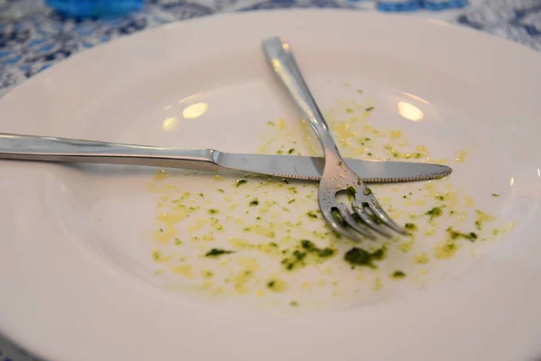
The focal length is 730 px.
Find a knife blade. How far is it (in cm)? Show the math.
Pixel: (316, 167)
Endpoints: (217, 161), (450, 172)
Apparent size = sqrt((450 - 217)^2 + (172 - 161)^2) = 233 px
Physical size: about 11.8 cm
Distance from the camera = focal length * physical size / apparent size = 730 * 11.8 / 233 = 37.0 cm
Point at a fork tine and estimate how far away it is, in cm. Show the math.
Pixel: (340, 226)
Endpoints: (321, 212), (360, 241)
Apparent size = sqrt((360 - 321)^2 + (241 - 212)^2) = 49 px
Physical size: about 2.2 cm
Distance from the camera = focal length * physical size / apparent size = 730 * 2.2 / 49 = 32.8 cm
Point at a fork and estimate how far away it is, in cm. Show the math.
Pixel: (333, 160)
Endpoints: (271, 37), (371, 237)
Apparent size = sqrt((371 - 271)^2 + (237 - 37)^2) = 224 px
Physical size: about 11.1 cm
Distance from the camera = focal length * physical size / apparent size = 730 * 11.1 / 224 = 36.2 cm
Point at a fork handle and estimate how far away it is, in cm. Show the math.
Pixel: (299, 91)
Endpoints: (270, 38), (338, 160)
Apparent size = sqrt((338 - 270)^2 + (160 - 38)^2) = 140 px
Physical size: about 8.3 cm
Distance from the camera = focal length * physical size / apparent size = 730 * 8.3 / 140 = 43.3 cm
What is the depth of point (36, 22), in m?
0.550
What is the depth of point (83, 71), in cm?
42.4
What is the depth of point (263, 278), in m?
0.319
